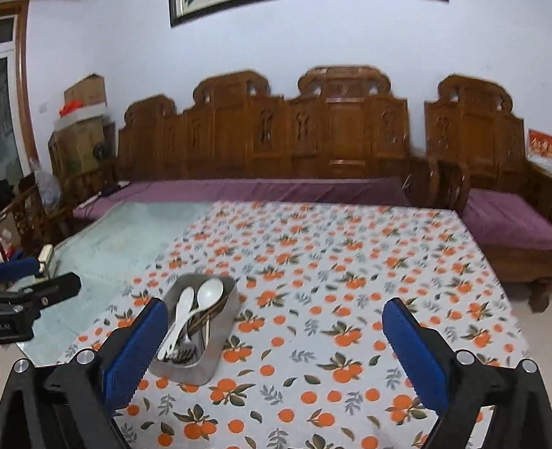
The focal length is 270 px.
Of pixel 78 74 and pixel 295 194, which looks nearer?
pixel 295 194

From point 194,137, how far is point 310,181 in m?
0.826

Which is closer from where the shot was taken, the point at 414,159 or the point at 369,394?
the point at 369,394

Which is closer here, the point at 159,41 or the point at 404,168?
the point at 404,168

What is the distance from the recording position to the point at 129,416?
0.263 meters

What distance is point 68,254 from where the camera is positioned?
0.706m

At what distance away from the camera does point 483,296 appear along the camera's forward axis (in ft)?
1.311

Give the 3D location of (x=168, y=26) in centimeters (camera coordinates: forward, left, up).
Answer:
(138.8, 76.7, 141.7)

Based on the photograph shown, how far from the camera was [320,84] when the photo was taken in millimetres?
1325

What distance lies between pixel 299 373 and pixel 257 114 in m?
1.439

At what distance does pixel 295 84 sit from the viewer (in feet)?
4.551

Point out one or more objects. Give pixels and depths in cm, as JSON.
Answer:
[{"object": "tray", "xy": [225, 325], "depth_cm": 40.2}]

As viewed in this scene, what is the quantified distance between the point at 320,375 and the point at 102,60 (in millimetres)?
2642

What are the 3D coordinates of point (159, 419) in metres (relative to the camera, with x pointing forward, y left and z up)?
(0.266, 0.161, -0.270)

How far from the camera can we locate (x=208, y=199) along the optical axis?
1308 mm

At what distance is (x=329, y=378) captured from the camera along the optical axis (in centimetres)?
32.4

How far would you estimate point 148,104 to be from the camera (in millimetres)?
1667

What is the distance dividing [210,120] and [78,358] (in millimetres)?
1704
